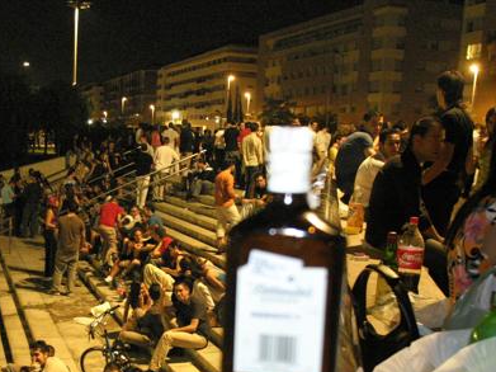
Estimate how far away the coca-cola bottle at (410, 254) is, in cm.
273.0
